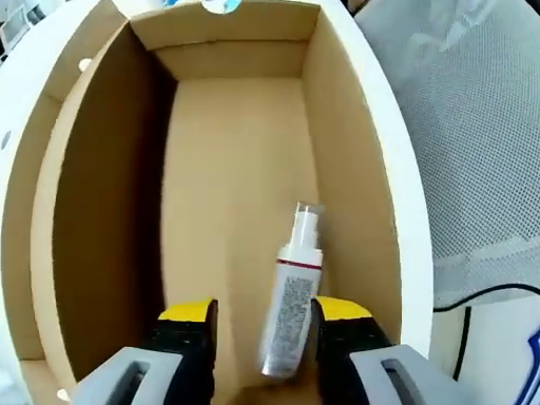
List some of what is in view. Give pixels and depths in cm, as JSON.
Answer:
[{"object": "bottle", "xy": [290, 299], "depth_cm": 12.5}, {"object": "box", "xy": [111, 213], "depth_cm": 11.5}]

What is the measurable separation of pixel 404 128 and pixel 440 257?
14.8 centimetres

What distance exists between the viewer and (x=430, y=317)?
0.161 m

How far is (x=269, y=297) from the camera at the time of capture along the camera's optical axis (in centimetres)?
15.4

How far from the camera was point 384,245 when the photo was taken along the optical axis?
0.089 meters

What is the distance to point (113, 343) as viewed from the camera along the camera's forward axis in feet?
0.296

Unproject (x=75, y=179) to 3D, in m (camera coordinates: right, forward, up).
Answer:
(-0.101, 0.083, 0.012)

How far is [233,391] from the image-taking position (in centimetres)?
13.1

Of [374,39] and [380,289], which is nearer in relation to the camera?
[380,289]

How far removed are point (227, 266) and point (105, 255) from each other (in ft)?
0.281

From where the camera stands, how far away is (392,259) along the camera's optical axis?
82mm

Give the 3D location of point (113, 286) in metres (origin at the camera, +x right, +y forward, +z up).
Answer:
(-0.097, 0.107, -0.052)

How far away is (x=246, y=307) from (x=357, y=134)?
13.6cm

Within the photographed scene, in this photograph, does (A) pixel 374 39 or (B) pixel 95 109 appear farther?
(A) pixel 374 39

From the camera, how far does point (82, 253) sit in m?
0.084

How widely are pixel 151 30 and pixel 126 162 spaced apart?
0.358 feet

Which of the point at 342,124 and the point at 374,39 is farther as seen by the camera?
the point at 374,39

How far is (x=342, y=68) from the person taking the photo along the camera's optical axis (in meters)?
0.113
